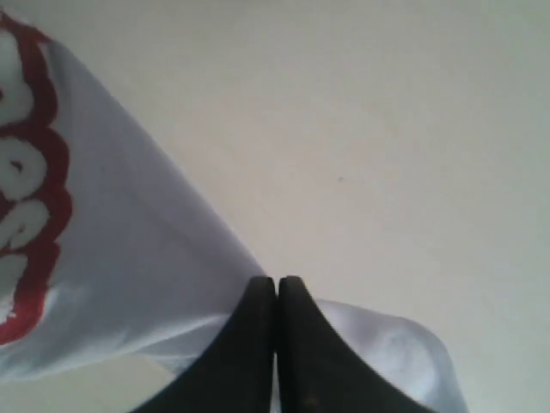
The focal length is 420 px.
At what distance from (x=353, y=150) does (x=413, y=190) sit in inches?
2.55

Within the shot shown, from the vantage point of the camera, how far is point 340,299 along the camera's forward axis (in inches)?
12.81

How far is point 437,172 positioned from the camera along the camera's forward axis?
36.1cm

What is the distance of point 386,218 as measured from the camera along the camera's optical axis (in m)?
0.342

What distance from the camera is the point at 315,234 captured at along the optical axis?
0.320 meters

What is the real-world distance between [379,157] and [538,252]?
0.632ft

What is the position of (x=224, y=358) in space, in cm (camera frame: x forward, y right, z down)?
(7.6, -0.9, 3.0)

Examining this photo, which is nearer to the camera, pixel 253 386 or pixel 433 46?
pixel 253 386

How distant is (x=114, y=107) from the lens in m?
0.276

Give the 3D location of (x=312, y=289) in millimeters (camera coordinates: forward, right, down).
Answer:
(318, 29, 75)

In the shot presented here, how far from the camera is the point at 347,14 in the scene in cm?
33.3

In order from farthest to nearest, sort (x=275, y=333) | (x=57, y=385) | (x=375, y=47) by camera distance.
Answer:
(x=375, y=47)
(x=57, y=385)
(x=275, y=333)

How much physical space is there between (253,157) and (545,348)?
332 millimetres

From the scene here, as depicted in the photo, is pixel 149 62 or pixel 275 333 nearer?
pixel 275 333

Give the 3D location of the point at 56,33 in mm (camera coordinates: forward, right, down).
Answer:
(259, -132, -95)

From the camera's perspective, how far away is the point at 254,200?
0.304 metres

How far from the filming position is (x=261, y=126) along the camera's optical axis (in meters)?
0.306

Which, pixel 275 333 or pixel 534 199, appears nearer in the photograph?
pixel 275 333

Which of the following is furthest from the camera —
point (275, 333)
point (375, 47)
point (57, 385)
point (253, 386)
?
point (375, 47)

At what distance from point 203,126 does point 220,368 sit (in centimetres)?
23.4

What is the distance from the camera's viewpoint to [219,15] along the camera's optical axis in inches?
11.66

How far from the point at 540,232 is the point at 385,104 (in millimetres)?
202

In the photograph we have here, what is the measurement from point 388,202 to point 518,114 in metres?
0.163
